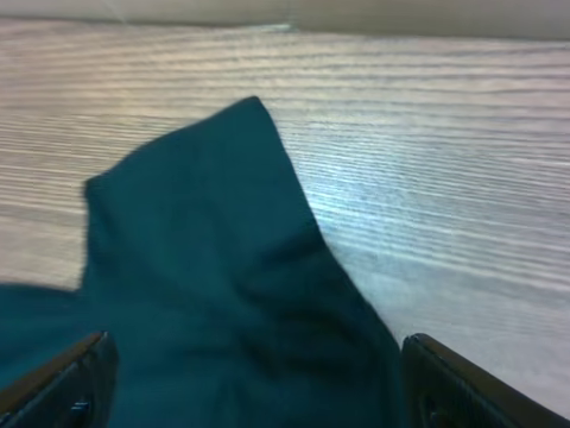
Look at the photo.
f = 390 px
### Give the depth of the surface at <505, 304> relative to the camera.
10.0 in

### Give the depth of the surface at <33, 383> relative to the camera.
2.5 in

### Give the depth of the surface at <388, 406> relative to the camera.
9.8 in

